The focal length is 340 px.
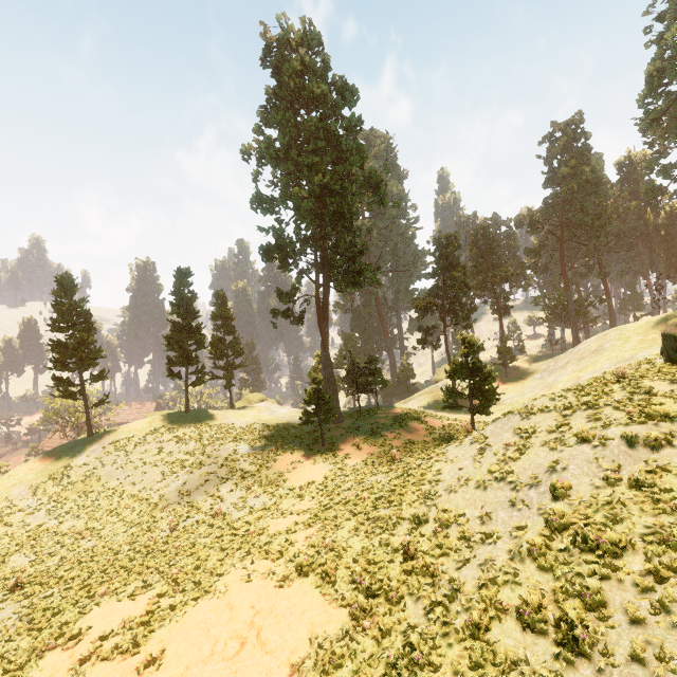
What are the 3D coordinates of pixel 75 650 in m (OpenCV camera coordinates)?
(-8.60, 10.20, 11.08)

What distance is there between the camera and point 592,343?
142 feet

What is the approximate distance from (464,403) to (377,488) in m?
34.7

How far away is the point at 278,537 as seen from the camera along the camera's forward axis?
15391 millimetres

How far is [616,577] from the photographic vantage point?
727cm

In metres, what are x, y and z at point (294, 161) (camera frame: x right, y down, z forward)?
(-4.46, -18.01, 34.41)

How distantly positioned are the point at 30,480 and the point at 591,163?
7752cm

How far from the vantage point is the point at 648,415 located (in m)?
10.8

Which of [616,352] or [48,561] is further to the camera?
[616,352]

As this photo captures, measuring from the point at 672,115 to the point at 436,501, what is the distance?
51886 millimetres

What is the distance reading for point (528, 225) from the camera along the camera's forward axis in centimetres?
5984

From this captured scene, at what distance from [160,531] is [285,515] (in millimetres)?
8658

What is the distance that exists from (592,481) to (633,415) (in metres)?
3.05

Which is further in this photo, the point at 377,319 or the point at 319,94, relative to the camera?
the point at 377,319

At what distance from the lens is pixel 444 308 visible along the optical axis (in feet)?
152

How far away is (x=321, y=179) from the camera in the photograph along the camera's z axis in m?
30.5

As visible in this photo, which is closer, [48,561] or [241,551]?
[241,551]

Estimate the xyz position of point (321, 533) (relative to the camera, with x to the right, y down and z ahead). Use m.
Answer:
(-0.75, 8.33, 14.45)

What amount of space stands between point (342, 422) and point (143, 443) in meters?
19.0

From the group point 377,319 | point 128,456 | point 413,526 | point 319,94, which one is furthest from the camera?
point 377,319

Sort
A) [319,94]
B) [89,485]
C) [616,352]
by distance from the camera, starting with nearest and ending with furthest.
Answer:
[89,485]
[319,94]
[616,352]

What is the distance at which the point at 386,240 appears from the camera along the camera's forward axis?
235 ft

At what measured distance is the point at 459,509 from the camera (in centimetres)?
1245
